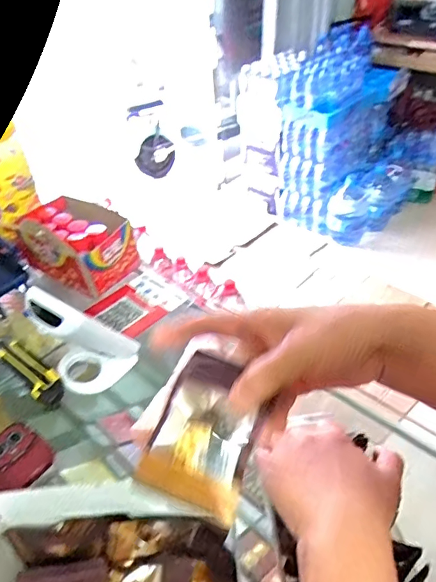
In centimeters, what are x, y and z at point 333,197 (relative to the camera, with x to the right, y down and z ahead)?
(66.5, -53.6, 268.1)

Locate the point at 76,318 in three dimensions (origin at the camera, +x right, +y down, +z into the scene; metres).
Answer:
(-0.164, 0.031, 0.539)

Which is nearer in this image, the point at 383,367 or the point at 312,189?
the point at 383,367

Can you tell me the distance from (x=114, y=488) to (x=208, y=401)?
0.353 feet

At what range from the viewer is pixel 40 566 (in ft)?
1.334

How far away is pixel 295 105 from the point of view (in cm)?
230.5

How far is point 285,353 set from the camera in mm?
301

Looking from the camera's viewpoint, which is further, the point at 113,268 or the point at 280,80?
the point at 280,80

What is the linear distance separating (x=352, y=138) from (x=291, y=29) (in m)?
0.727

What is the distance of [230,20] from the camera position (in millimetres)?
2243

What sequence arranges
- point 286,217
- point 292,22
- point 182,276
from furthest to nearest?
point 286,217, point 292,22, point 182,276

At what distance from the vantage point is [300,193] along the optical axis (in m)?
2.672

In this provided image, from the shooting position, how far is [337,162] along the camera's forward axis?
8.600 feet

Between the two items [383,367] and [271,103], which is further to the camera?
[271,103]

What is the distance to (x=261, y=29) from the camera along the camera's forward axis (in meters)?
2.166

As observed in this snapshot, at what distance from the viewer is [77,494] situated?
1.218ft

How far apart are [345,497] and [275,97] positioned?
7.424 ft

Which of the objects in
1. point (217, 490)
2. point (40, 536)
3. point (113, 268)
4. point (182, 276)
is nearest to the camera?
point (217, 490)

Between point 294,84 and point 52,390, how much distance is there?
2036 millimetres

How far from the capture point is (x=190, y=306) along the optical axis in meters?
0.747

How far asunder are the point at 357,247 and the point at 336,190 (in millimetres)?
373

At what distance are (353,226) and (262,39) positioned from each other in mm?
1137

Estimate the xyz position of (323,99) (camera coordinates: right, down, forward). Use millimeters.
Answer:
(529, -957, 2326)
